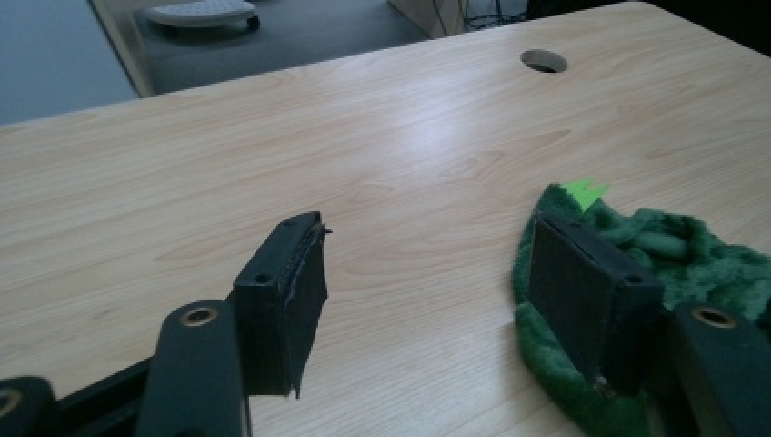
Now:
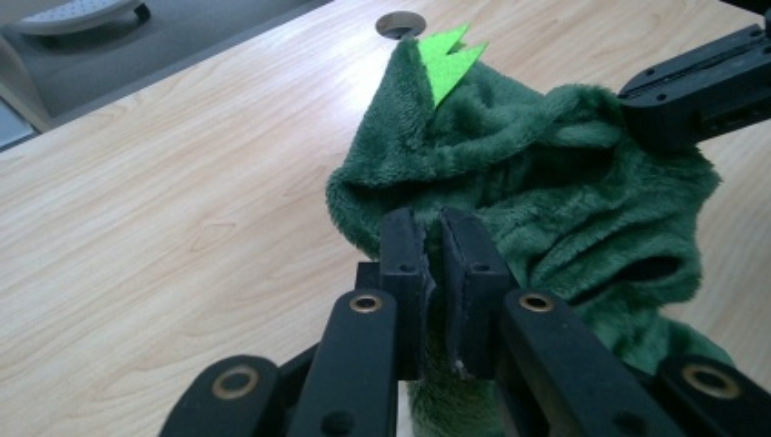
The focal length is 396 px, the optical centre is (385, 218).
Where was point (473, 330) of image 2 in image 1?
on the gripper
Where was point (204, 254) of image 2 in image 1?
[363, 206]
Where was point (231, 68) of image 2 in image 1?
[388, 64]
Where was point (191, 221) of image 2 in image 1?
[351, 177]
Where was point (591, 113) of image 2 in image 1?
moved
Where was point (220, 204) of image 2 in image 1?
[378, 169]
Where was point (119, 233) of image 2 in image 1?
[284, 173]
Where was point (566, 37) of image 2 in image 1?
[704, 100]
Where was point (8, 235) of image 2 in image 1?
[188, 154]
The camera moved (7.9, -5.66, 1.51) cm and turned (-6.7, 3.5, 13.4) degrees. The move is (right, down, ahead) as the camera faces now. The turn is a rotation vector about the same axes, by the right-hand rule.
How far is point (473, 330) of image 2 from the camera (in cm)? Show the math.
Match in image 1: it moves with the camera, so can't triangulate
Depth ≈ 8.0 cm
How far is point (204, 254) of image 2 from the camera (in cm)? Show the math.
Match in image 1: (363, 206)
Lens distortion: small
With the camera's turn undone = (363, 206) rotated by (6.7, -3.5, -13.4) degrees = (331, 168)
Shift in x = 331 - 204 = 127 px
Pixels from centre = 331 - 385 = -54 px
Depth = (focal length × move right - pixels from centre × move ahead) / shift = (396 × 7.9 - (-54) × 1.51) / 127 = (3128.4 - (-81.54)) / 127 = 3209.94 / 127 = 25.3 cm
